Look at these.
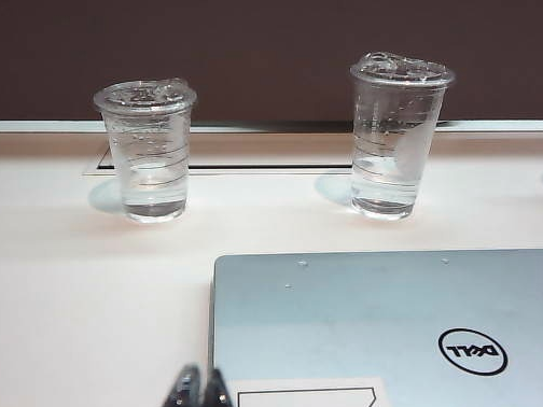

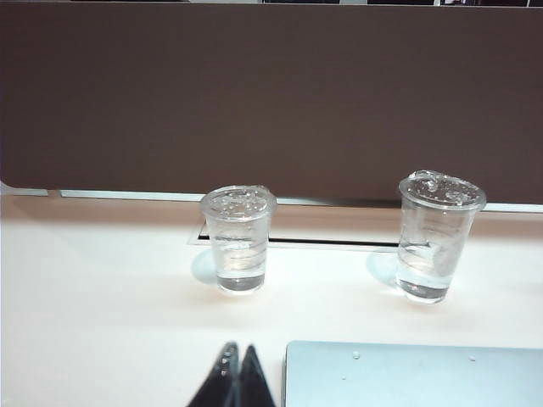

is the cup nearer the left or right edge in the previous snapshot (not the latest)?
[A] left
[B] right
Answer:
[A] left
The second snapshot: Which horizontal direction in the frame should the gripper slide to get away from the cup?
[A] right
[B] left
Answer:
[B] left
